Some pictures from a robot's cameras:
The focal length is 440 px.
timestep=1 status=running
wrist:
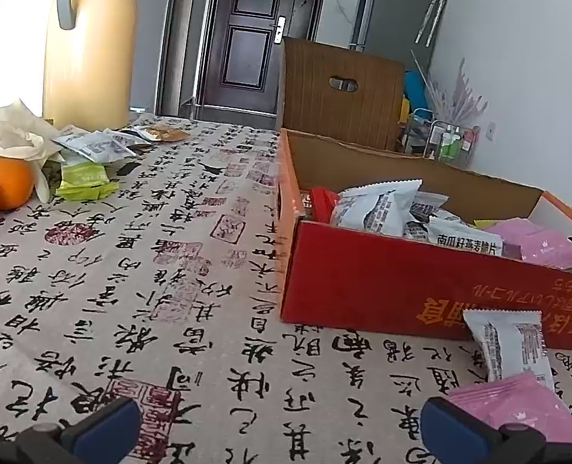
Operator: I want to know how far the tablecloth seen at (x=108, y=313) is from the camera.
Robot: approx. 24.6 cm
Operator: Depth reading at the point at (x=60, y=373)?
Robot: approx. 19.4 cm
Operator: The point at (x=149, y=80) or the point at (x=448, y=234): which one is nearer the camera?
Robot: the point at (x=448, y=234)
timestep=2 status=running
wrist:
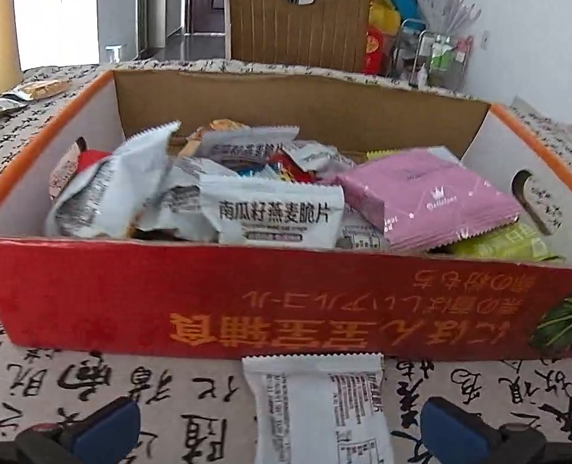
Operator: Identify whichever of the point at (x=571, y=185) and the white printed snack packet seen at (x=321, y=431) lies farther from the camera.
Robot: the point at (x=571, y=185)
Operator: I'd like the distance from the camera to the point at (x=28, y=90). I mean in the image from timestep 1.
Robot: approx. 251.6 cm
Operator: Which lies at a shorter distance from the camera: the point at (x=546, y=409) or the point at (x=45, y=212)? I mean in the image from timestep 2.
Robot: the point at (x=546, y=409)
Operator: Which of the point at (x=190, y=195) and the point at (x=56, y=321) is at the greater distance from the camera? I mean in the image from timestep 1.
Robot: the point at (x=190, y=195)
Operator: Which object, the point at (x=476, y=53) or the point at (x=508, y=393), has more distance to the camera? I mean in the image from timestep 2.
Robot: the point at (x=476, y=53)
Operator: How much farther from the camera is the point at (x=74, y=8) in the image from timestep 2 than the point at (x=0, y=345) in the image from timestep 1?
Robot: 201.6 cm
